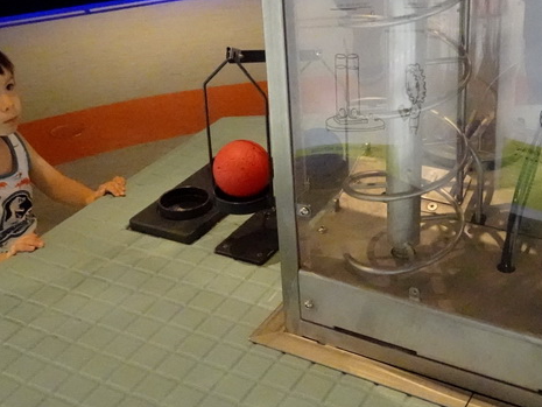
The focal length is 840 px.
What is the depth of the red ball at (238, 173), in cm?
94.0
